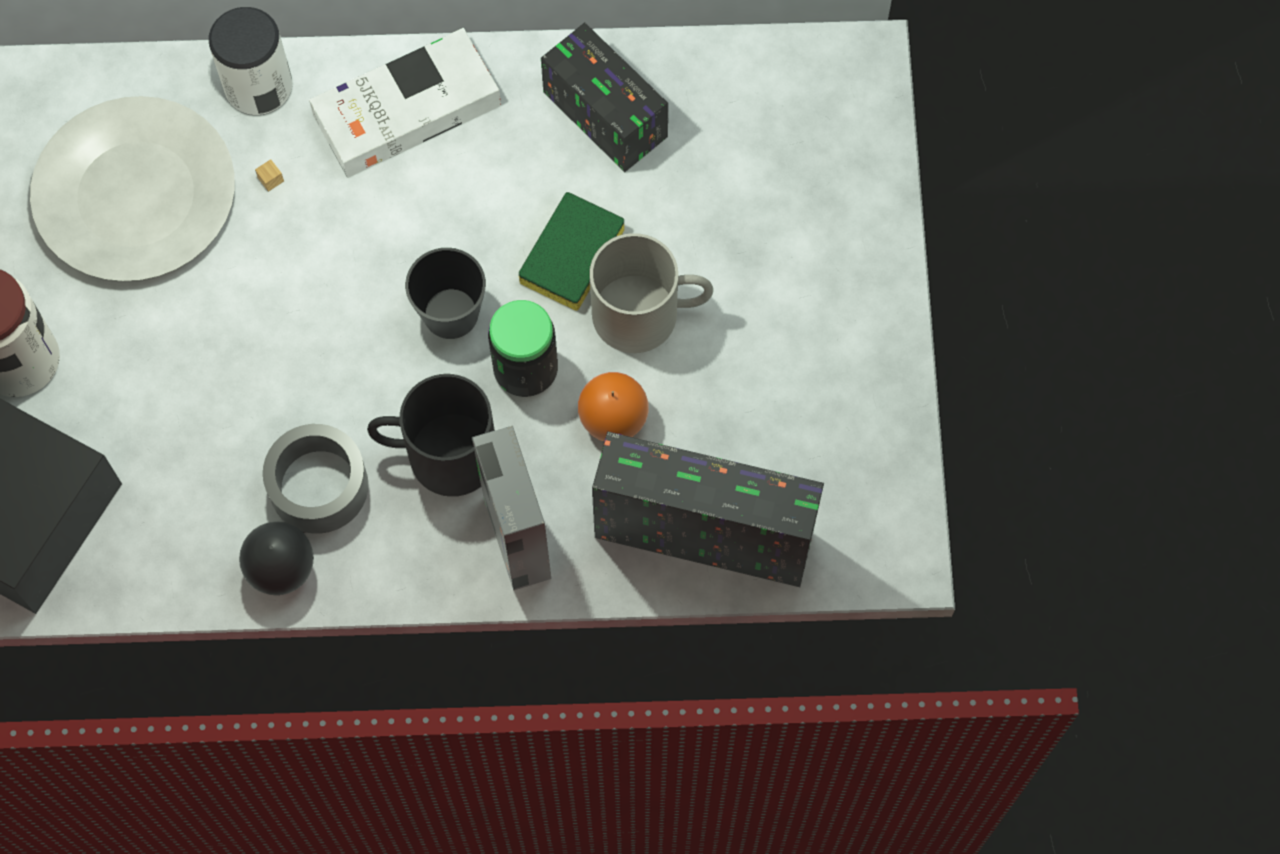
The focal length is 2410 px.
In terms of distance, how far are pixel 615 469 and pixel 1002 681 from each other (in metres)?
1.174

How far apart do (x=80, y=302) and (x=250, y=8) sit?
35.6 cm

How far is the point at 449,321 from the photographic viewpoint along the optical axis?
95.92 inches

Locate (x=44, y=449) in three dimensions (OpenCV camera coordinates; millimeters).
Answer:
(-586, 22, 2374)

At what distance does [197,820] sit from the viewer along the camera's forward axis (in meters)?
2.100

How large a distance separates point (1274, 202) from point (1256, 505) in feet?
1.559

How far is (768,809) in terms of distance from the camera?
2.136 metres

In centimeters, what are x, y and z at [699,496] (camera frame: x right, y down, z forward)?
(5.6, 6.6, 228.6)

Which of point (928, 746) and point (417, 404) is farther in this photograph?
point (417, 404)

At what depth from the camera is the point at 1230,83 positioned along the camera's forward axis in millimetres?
3622

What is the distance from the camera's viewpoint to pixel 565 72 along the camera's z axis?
8.304 ft

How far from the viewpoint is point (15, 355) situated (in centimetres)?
239.5

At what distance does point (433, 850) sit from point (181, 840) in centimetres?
23.8

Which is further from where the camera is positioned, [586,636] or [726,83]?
[586,636]

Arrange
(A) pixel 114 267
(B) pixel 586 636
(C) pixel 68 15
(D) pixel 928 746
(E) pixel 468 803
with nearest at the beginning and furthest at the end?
(D) pixel 928 746 → (E) pixel 468 803 → (A) pixel 114 267 → (C) pixel 68 15 → (B) pixel 586 636

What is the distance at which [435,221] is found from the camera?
8.394 ft

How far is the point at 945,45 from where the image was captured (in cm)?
364.4
